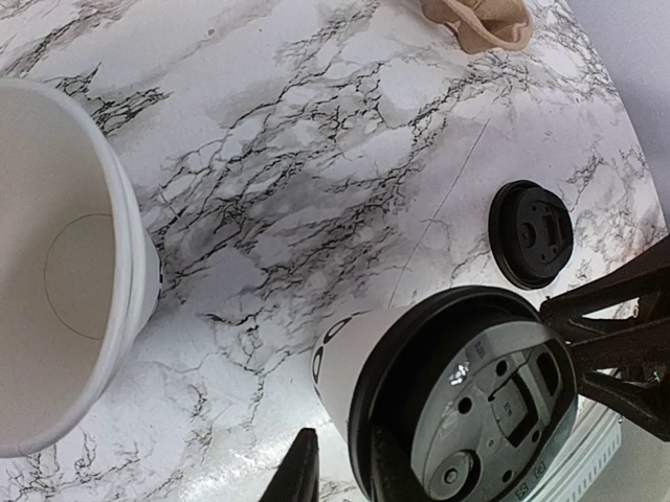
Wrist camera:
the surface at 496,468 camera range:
9.1 centimeters
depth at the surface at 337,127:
21.5 centimeters
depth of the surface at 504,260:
24.3 centimeters
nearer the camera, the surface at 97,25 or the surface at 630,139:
the surface at 97,25
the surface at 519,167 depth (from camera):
26.7 centimeters
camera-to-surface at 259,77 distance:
20.1 centimeters
